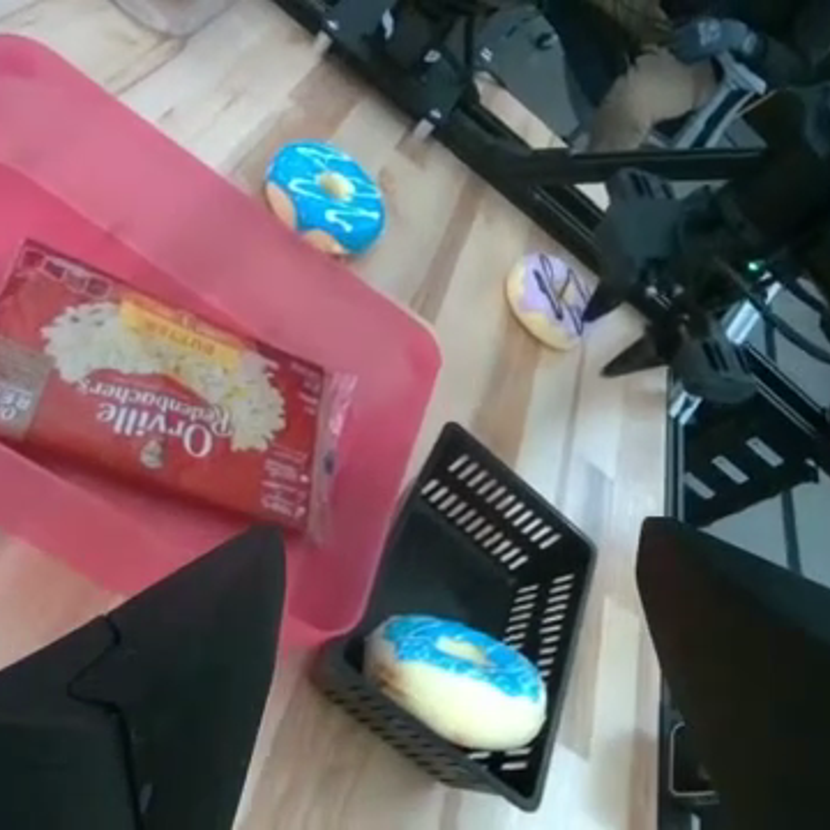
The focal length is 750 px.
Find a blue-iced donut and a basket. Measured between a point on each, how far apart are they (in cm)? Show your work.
Blue-iced donut: pixel (323, 197), depth ≈ 47.2 cm
Basket: pixel (487, 556), depth ≈ 43.4 cm
Offset in the image plane ≈ 24.2 cm
Depth offset = 47.2 − 43.4 = 3.8 cm
Total distance = √(offset in the image plane² + depth offset²) = √(24.2² + 3.8²) = 24.5 cm
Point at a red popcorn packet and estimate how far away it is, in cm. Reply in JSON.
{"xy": [88, 372], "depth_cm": 32.7}
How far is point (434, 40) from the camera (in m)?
0.605
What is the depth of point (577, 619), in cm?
38.0
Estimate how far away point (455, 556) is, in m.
0.426
